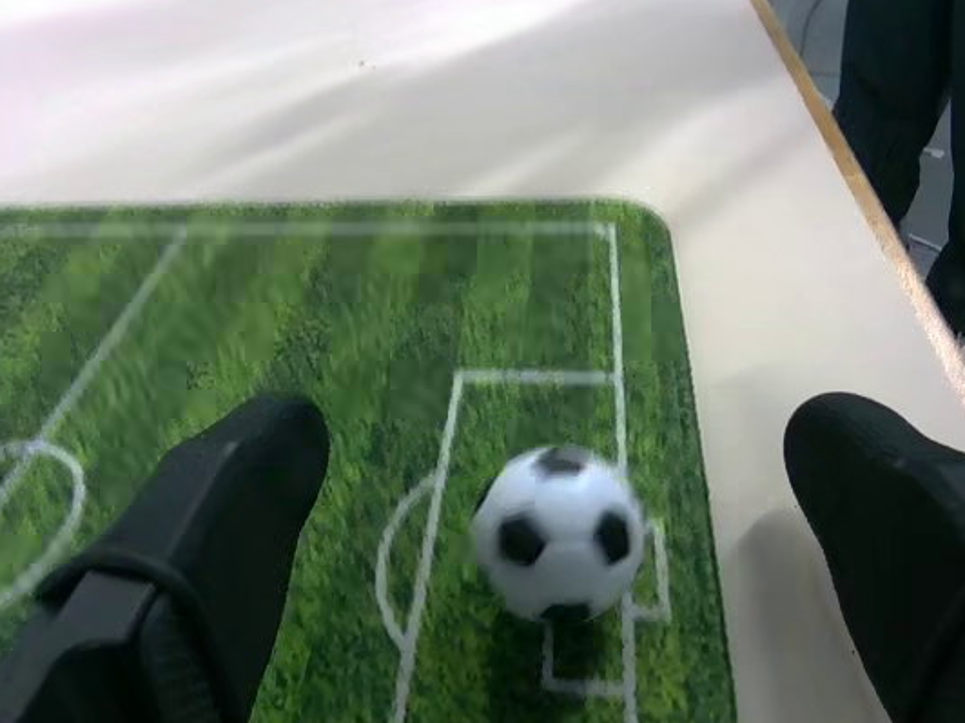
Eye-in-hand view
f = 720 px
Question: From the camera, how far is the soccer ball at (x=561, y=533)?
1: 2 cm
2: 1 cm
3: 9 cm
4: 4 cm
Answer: 3

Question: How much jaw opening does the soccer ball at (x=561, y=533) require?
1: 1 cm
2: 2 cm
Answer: 2

